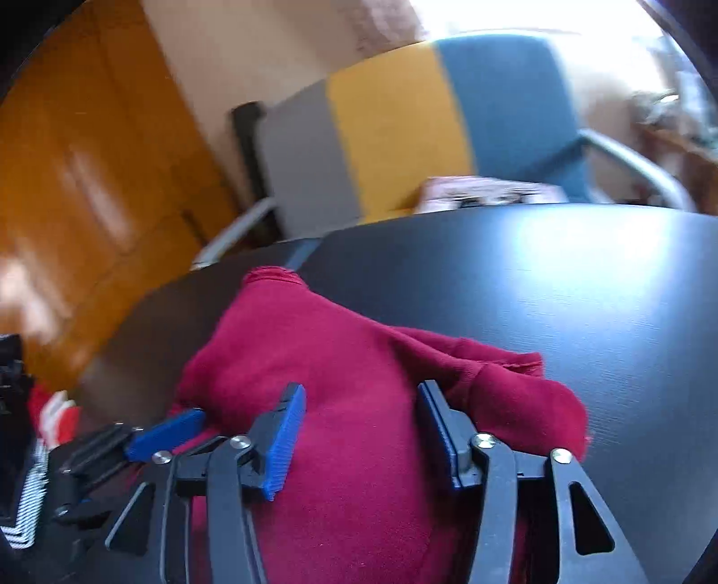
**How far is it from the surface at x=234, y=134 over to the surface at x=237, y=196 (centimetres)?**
I'd say 47.7cm.

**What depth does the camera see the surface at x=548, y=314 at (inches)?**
Roughly 6.8in from the viewpoint.

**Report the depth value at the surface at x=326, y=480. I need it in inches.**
Approximately 3.9in.

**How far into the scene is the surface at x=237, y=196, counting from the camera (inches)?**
Looks like 55.2in.

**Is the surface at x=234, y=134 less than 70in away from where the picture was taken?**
yes

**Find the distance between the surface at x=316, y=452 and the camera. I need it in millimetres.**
111mm, roughly.

